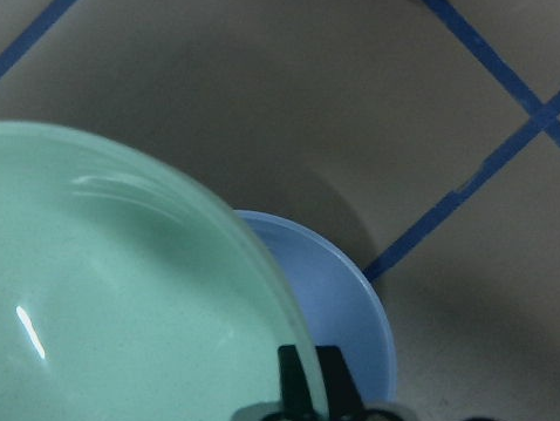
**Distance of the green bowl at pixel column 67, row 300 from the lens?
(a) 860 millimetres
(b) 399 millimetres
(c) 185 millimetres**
(c) 185 millimetres

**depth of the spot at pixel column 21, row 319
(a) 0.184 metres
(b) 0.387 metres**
(a) 0.184 metres

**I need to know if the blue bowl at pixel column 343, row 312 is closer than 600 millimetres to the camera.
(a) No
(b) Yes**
(b) Yes

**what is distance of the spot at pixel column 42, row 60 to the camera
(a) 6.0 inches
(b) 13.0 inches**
(b) 13.0 inches

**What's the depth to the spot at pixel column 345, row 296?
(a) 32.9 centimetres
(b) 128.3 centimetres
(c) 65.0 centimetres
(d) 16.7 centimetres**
(a) 32.9 centimetres

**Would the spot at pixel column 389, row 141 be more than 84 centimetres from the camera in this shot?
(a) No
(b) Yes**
(a) No

